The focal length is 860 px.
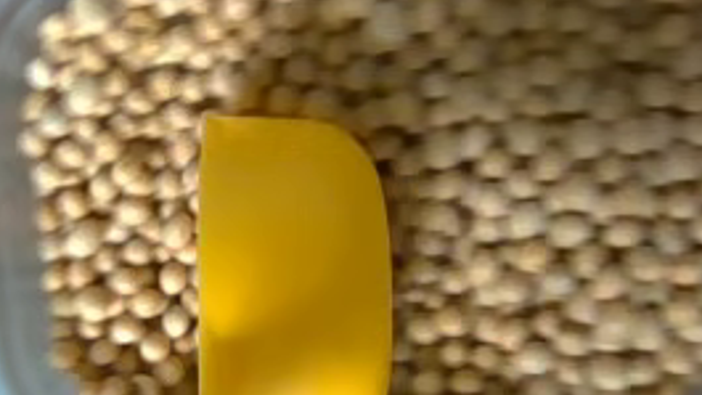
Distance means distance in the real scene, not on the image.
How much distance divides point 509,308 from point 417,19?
0.183 ft

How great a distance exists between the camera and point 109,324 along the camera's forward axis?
0.564ft

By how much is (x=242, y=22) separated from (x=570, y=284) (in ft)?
0.254

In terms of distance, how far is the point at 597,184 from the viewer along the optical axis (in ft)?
0.540

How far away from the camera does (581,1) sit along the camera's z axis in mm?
163

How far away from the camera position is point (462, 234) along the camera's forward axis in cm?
16.9

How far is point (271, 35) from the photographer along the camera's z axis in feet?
0.543

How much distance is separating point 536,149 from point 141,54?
0.248 ft

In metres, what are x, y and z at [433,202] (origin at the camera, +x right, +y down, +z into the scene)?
(0.015, 0.001, 0.168)

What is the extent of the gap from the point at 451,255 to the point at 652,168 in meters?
0.037

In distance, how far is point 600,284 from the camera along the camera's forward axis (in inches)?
6.39

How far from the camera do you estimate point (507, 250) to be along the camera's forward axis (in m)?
0.167

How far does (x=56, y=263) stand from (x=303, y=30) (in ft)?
0.222

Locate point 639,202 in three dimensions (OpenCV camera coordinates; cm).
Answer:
(5.0, 0.2, 16.3)

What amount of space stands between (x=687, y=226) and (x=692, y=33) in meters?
0.033

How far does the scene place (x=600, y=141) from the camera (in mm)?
164

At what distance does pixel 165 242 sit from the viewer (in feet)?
0.558

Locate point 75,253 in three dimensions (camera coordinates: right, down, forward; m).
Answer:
(-0.056, 0.011, 0.170)
